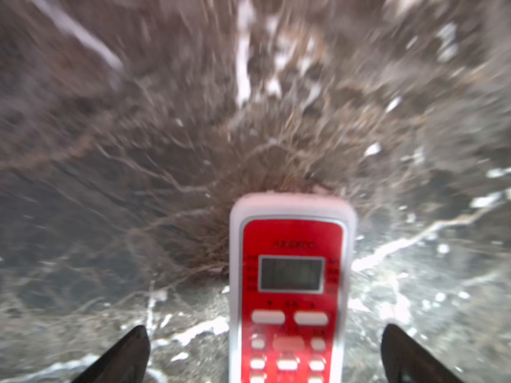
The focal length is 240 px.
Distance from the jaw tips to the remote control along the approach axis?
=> around 1.3 cm
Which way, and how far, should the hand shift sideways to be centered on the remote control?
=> right: 1.3 cm
